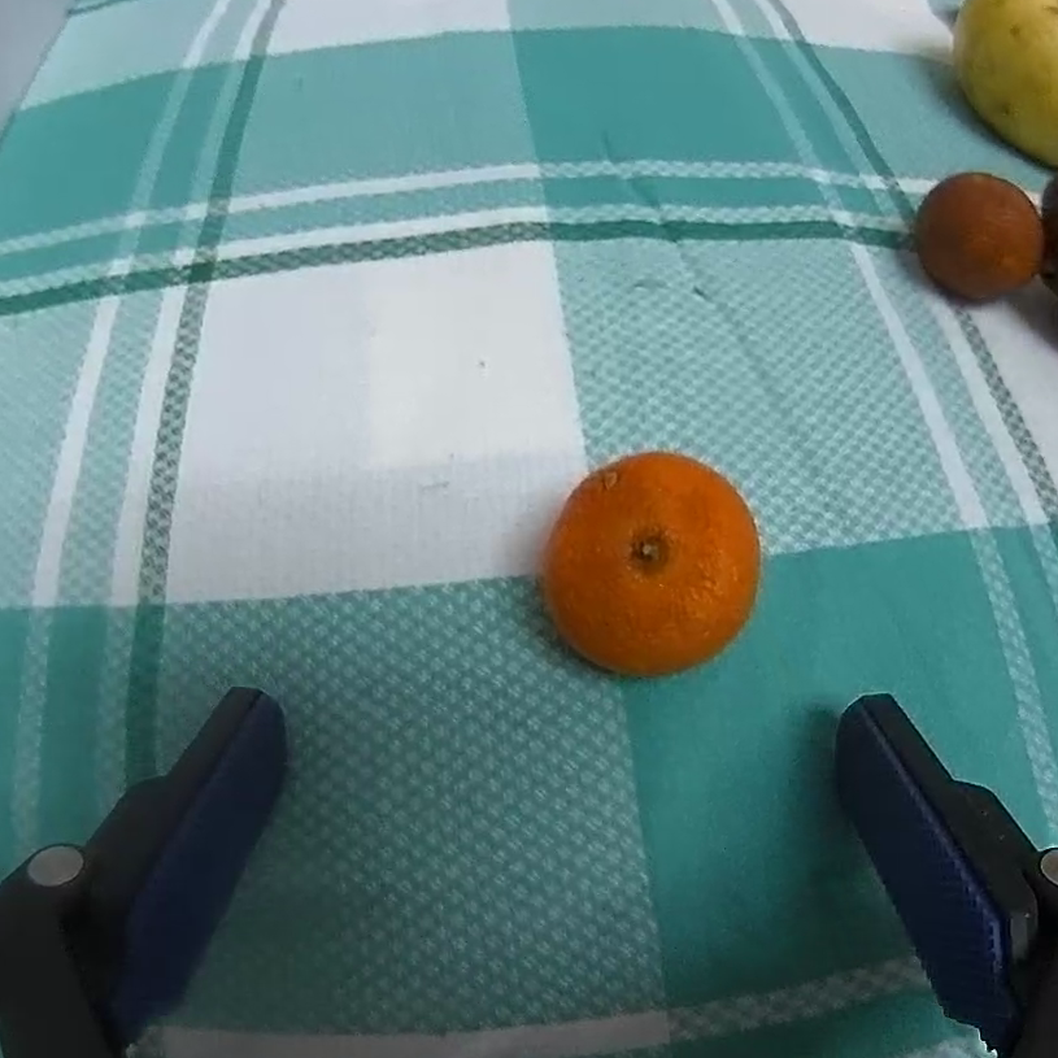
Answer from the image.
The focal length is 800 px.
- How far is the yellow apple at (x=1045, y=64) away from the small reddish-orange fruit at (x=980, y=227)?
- 3.3 inches
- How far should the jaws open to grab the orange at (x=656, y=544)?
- 1.2 inches
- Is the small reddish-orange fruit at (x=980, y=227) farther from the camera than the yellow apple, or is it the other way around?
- The yellow apple
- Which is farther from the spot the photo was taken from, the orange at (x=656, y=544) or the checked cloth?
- The checked cloth
